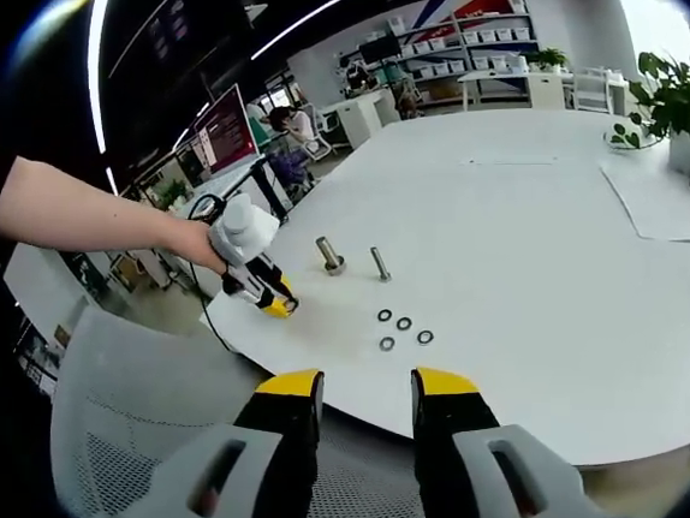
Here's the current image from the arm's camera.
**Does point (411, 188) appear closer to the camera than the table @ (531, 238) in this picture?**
no

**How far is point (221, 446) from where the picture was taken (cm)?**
It's roughly 5.2 centimeters from the lens.

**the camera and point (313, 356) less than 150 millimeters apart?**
no

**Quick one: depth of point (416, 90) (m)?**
3.738 meters or so.

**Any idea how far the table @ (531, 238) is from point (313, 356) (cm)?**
~35.7 centimeters

